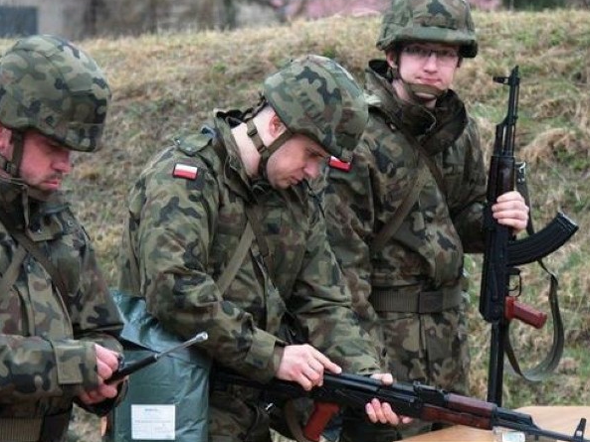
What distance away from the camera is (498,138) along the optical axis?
30.6 feet

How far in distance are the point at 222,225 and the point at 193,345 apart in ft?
1.38

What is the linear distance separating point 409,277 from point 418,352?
0.29m

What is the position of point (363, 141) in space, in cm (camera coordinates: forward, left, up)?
(879, -25, 29)

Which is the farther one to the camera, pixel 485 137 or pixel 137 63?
pixel 137 63

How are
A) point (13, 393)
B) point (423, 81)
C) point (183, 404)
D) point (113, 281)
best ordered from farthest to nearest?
point (113, 281)
point (423, 81)
point (183, 404)
point (13, 393)

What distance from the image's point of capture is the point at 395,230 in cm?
883

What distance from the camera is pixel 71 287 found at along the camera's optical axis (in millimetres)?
6352

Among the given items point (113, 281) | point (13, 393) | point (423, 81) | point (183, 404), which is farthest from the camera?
point (113, 281)

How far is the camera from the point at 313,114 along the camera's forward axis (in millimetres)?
7291

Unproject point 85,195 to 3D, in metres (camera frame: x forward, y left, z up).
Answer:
(17.69, 1.54, 0.19)

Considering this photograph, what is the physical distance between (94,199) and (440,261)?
29.3 feet

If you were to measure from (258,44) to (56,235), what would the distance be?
1350 centimetres

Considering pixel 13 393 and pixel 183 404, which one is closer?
pixel 13 393

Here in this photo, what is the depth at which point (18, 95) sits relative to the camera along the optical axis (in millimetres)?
6083

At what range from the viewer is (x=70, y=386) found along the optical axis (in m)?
5.94

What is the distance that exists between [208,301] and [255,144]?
591 mm

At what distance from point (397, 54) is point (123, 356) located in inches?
104

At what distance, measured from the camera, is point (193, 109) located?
60.9 ft

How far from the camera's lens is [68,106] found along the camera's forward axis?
6145mm

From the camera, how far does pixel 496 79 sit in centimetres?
937

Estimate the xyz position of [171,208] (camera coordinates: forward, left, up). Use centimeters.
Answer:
(726, 37, 4)

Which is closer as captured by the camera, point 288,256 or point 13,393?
point 13,393
